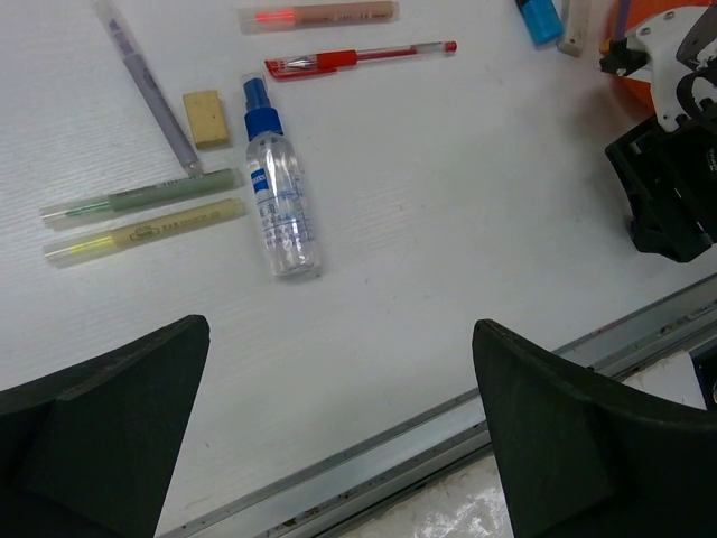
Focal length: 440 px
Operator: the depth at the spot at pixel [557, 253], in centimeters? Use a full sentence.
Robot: In camera coordinates, the spot at pixel [557, 253] has a depth of 35.9 cm.
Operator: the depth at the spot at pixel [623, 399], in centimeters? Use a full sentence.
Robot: In camera coordinates, the spot at pixel [623, 399] has a depth of 7.9 cm.
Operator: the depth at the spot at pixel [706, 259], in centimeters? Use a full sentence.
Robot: In camera coordinates, the spot at pixel [706, 259] has a depth of 40.3 cm.
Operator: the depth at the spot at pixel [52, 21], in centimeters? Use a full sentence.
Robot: In camera coordinates, the spot at pixel [52, 21] has a depth of 26.7 cm.
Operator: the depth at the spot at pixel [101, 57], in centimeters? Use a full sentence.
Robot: In camera coordinates, the spot at pixel [101, 57] has a depth of 27.4 cm.
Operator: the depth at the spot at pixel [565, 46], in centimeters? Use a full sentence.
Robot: In camera coordinates, the spot at pixel [565, 46] has a depth of 36.2 cm.
